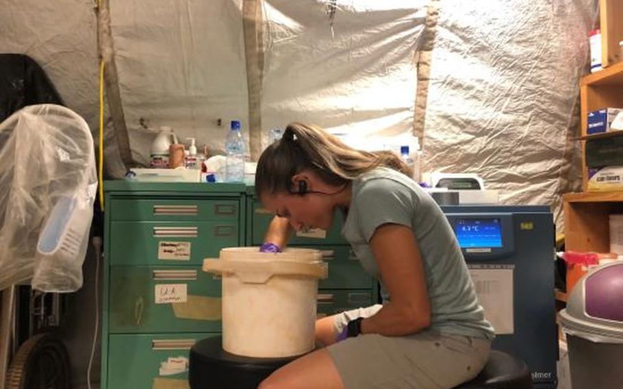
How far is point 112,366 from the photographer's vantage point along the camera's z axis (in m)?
1.97

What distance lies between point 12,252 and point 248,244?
31.2 inches

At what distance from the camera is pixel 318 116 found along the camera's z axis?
260 centimetres

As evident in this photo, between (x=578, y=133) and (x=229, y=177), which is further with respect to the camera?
(x=578, y=133)

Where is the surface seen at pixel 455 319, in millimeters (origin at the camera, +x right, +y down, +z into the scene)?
(347, 301, 1312)

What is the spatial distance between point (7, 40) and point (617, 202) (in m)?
2.83

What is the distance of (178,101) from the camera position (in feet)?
8.25

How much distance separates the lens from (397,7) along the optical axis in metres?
2.48

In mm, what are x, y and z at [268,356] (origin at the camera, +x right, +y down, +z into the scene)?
(-110, 417, 1402)

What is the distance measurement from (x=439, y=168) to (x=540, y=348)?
101cm

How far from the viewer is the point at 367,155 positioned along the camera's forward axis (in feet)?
4.68

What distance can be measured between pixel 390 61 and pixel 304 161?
1.39m

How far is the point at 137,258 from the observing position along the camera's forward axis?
6.57 ft

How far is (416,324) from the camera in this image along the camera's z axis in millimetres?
1230

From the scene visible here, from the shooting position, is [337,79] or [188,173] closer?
[188,173]

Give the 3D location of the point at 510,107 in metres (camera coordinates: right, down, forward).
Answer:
(0.98, -0.43, 2.69)

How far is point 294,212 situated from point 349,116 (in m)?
1.29

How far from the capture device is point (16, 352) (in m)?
2.02

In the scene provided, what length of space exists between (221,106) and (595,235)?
6.02 ft

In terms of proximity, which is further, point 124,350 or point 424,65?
point 424,65

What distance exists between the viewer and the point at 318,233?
208 cm

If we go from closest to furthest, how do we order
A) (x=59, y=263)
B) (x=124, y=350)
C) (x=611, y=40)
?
(x=59, y=263)
(x=124, y=350)
(x=611, y=40)

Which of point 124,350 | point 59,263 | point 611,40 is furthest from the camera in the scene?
point 611,40
